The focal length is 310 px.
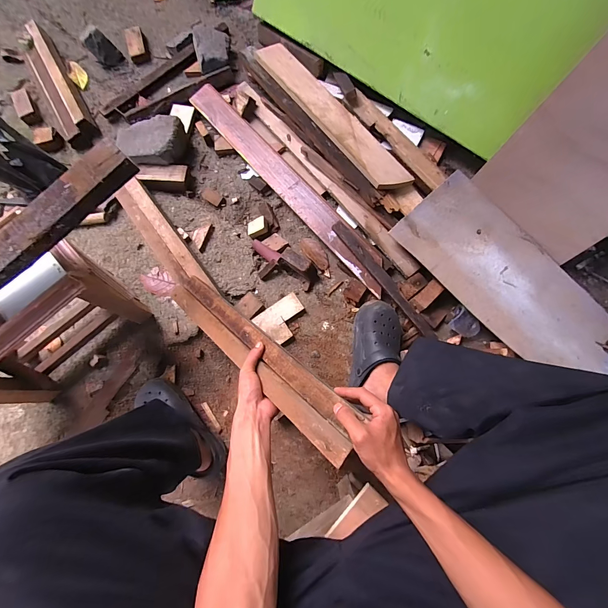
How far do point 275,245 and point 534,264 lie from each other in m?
0.690

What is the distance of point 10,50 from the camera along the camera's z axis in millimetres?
1158

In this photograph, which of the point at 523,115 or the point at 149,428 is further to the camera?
the point at 523,115

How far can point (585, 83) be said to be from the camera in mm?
619

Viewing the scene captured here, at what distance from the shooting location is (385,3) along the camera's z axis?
0.817 m

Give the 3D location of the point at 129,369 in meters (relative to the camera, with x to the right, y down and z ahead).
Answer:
(-0.463, 0.174, 0.818)

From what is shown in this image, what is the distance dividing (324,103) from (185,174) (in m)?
0.459

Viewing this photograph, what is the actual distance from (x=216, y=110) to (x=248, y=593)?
1163 mm

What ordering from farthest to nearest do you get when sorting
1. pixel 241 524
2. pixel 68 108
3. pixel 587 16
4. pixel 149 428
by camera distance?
pixel 68 108, pixel 587 16, pixel 149 428, pixel 241 524

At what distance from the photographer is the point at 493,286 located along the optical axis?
789 mm

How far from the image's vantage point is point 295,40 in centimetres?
98.4

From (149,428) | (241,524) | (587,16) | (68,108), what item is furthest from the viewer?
(68,108)

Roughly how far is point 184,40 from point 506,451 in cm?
146.2

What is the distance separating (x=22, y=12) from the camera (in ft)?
3.971

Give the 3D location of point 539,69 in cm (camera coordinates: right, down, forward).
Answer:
(55.5, -55.2, 72.7)

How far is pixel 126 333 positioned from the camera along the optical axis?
0.851 metres

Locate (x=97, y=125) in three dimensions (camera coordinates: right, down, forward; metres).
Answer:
(-0.697, -0.602, 1.045)

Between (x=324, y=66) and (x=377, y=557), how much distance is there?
1229 mm

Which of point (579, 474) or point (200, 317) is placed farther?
point (200, 317)

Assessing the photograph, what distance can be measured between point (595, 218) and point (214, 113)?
109.4cm

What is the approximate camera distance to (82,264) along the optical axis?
0.593 metres

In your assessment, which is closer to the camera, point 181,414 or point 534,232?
point 181,414

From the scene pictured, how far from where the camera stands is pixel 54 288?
56.2cm
